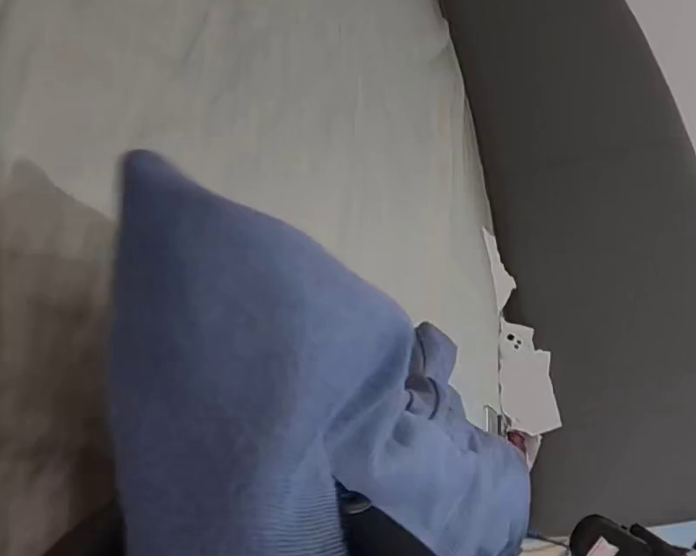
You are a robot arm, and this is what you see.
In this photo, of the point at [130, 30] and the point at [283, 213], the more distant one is the point at [283, 213].
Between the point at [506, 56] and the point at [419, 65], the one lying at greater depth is the point at [506, 56].
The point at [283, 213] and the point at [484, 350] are 56.9 centimetres apart.
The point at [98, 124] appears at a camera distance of 10.7 centimetres.
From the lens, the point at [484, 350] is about 70.0 centimetres away.
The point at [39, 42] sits 9.0 centimetres from the camera.
